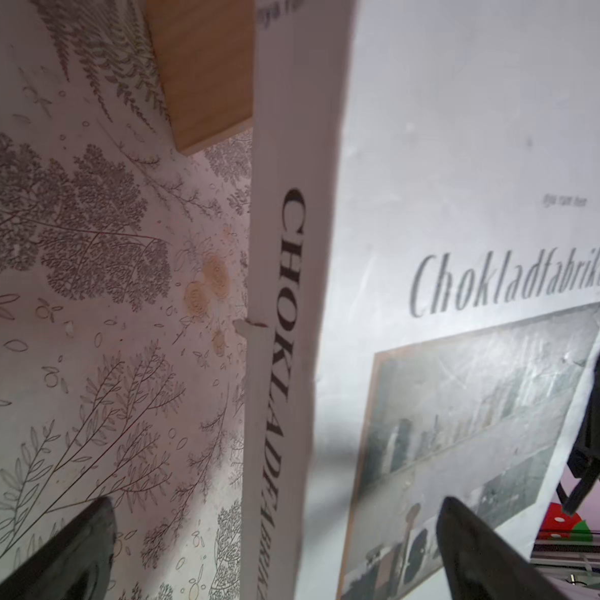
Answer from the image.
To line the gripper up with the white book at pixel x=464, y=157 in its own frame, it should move 4.2 centimeters right and 8.4 centimeters up.
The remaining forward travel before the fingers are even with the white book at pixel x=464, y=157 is 2.1 centimeters.
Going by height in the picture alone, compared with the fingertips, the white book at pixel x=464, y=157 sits higher.
